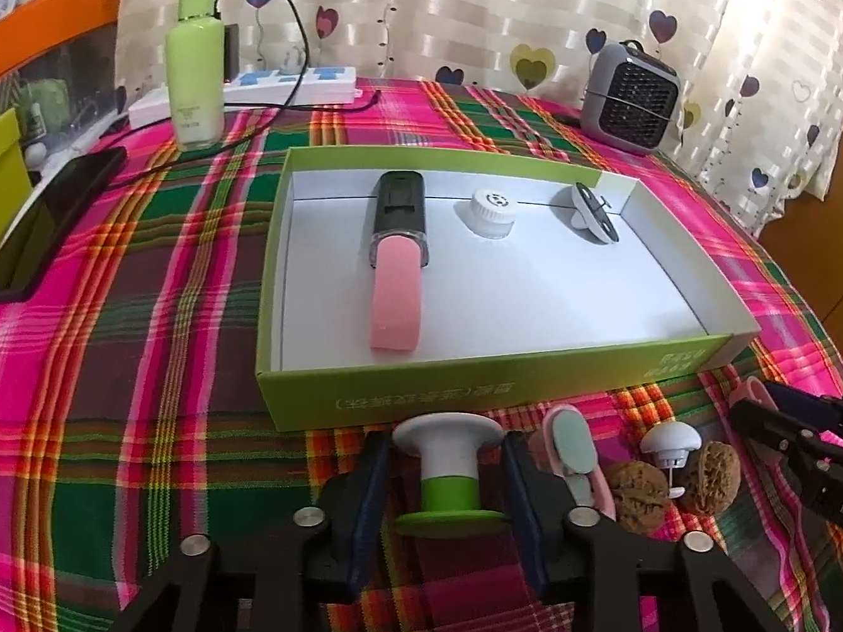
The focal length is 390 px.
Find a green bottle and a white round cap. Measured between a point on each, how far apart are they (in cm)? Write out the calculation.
Green bottle: at (195, 74), depth ≈ 18.8 cm
White round cap: at (486, 213), depth ≈ 19.8 cm
Gap in the image plane ≈ 24.2 cm
Depth gap = 19.8 - 18.8 = 1.0 cm
Distance = √(gap in the image plane² + depth gap²) = √(24.2² + 1.0²) = 24.2 cm
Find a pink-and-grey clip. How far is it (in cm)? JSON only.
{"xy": [571, 452], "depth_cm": 11.7}
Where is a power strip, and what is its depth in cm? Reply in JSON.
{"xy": [294, 84], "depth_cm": 29.3}
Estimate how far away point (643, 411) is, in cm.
15.7
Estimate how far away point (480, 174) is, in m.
0.217
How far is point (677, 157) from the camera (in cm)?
55.8
